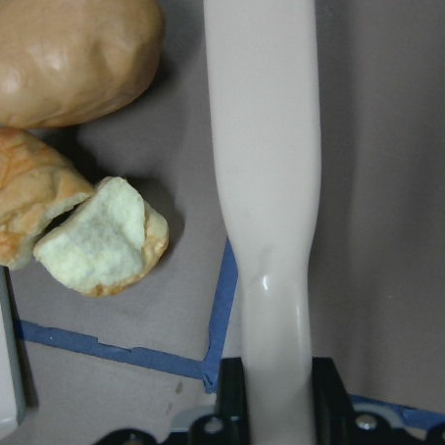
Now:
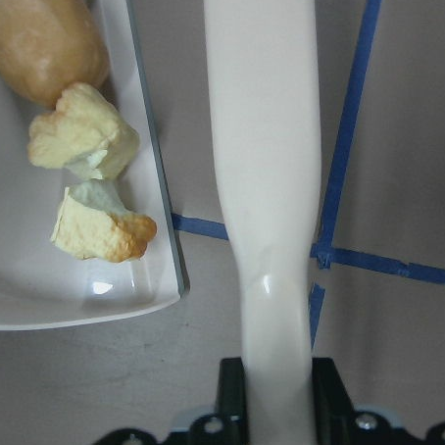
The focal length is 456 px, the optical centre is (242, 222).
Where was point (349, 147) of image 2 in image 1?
hidden
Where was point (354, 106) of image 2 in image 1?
hidden
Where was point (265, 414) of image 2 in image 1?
moved
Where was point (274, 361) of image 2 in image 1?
moved
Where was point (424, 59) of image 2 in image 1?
[335, 145]
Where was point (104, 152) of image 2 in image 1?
moved
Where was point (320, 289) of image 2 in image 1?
hidden
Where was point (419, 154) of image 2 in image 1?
[326, 259]
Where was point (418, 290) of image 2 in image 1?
hidden
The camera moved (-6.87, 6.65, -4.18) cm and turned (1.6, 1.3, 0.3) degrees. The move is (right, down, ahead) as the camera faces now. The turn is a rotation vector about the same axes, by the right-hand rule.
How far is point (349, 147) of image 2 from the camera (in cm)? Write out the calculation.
In image 1: hidden, so can't triangulate
Estimated depth ≈ 27.6 cm
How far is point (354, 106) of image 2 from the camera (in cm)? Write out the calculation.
In image 1: hidden, so can't triangulate
Estimated depth ≈ 27.7 cm
